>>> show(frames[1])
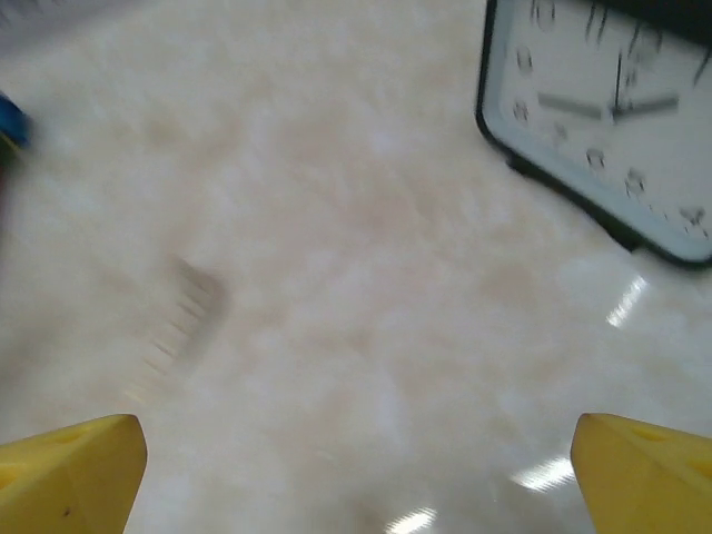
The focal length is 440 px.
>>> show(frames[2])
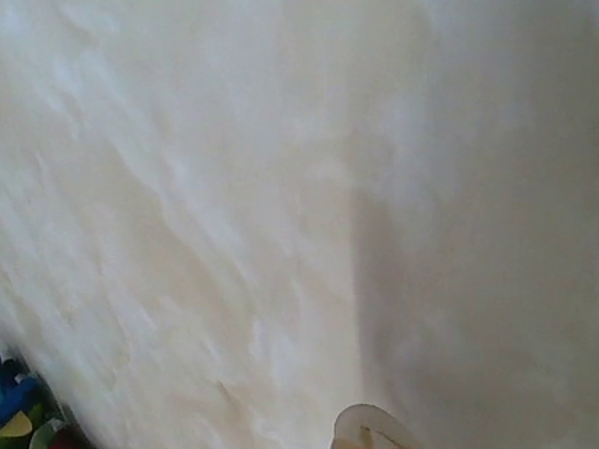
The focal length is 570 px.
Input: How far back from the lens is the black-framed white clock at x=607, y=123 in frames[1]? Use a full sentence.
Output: Relative to the camera, the black-framed white clock at x=607, y=123 in frames[1] sits at a depth of 19.9 cm.
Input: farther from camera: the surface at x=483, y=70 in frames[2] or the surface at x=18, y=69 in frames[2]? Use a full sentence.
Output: Comparing the surface at x=18, y=69 in frames[2] and the surface at x=483, y=70 in frames[2], the more distant object is the surface at x=18, y=69 in frames[2].
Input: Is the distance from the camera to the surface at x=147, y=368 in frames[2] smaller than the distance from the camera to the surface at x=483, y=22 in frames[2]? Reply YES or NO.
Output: NO
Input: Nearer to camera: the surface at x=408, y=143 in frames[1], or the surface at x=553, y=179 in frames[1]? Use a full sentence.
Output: Between the surface at x=408, y=143 in frames[1] and the surface at x=553, y=179 in frames[1], the lens is nearest to the surface at x=553, y=179 in frames[1].
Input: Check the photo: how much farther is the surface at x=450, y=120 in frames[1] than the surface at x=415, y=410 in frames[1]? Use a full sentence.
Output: Seen from the camera, the surface at x=450, y=120 in frames[1] lies further off than the surface at x=415, y=410 in frames[1] by about 8.1 cm.
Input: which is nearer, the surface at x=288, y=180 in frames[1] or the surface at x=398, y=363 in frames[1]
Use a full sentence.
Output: Comparing the surface at x=288, y=180 in frames[1] with the surface at x=398, y=363 in frames[1], the nearer to the camera is the surface at x=398, y=363 in frames[1].
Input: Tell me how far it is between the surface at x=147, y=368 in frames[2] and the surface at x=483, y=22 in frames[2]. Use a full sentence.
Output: The segment joining the surface at x=147, y=368 in frames[2] and the surface at x=483, y=22 in frames[2] has a length of 14.8 cm.
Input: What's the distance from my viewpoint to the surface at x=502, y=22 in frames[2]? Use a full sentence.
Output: From the lens, the surface at x=502, y=22 in frames[2] is about 6.2 cm away.
